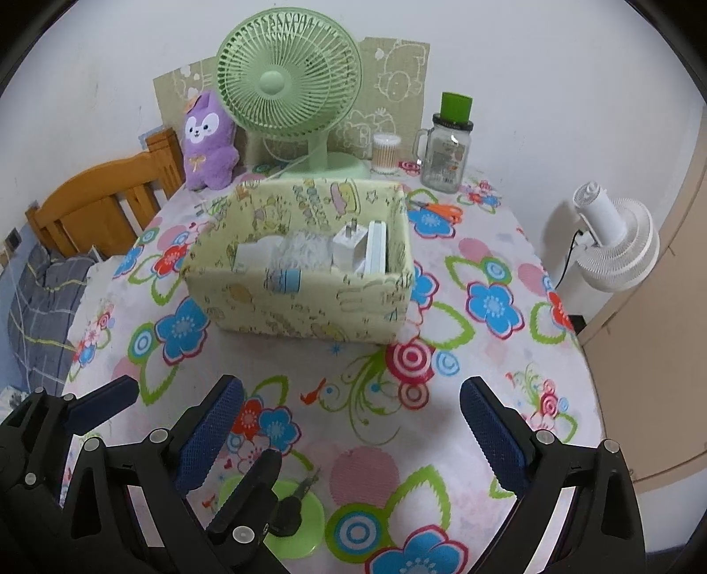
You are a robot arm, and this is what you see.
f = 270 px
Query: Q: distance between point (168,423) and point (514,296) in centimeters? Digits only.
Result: 42.8
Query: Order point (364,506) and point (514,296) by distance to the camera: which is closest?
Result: point (364,506)
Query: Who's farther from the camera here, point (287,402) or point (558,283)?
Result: point (558,283)
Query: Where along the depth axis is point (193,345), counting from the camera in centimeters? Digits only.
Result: 26.5
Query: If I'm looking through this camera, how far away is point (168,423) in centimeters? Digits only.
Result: 20.9
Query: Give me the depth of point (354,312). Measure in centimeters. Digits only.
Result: 21.9
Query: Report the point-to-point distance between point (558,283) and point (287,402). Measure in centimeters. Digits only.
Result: 76.0
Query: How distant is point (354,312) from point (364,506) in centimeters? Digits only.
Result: 16.3
